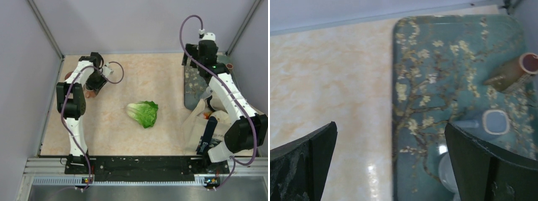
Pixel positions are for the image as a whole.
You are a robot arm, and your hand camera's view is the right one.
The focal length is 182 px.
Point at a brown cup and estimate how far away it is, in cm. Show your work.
Position in the image: (517, 71)
Edge pixels: (507, 62), (519, 83)
Size in pixels = √((519 - 507)² + (83 - 62)²) = 24 px
True size ≈ 4.7 cm
Distance from the camera = focal length × true size / size in pixels = 182 × 4.7 / 24 = 35.6 cm
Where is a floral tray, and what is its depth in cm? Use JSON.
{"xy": [435, 50], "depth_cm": 43.0}
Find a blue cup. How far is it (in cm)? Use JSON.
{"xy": [495, 121], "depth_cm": 30.1}
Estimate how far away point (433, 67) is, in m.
0.420
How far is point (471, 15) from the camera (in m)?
0.437
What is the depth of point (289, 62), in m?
0.443
